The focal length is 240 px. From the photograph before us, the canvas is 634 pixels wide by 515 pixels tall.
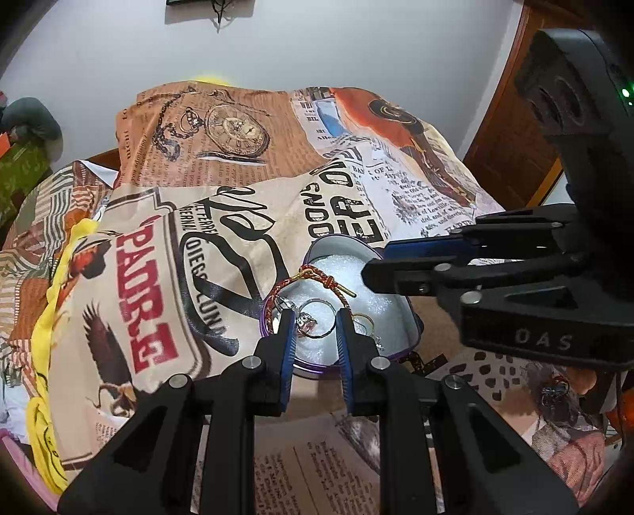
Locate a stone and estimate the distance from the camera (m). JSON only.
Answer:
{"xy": [307, 319], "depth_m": 0.147}

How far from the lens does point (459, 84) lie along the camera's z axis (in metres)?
1.256

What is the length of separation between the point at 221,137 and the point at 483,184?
2.081 metres

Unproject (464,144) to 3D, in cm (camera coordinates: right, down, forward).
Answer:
(133.6, -100.8, 174.4)

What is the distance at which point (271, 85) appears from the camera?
1.019m

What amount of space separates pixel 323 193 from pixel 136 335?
0.213 m

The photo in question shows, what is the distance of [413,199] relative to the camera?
27.4 centimetres

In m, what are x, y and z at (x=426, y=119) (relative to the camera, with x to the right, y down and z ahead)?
(0.822, -1.021, 1.491)

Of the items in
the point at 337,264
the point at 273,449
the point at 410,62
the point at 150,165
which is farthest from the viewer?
the point at 410,62

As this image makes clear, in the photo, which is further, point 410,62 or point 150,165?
point 410,62

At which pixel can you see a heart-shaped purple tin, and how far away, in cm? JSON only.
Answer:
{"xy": [317, 246], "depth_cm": 17.4}

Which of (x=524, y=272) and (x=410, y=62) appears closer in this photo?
(x=524, y=272)

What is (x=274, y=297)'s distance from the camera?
0.464 ft

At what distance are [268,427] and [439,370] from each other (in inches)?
4.63

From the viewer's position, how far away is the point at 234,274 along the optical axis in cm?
17.0

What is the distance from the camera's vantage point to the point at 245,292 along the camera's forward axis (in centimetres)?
16.9

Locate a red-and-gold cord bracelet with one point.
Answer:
[312, 277]

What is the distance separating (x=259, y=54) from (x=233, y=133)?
911 mm

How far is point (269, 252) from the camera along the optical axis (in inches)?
7.38

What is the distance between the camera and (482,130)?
152.0cm
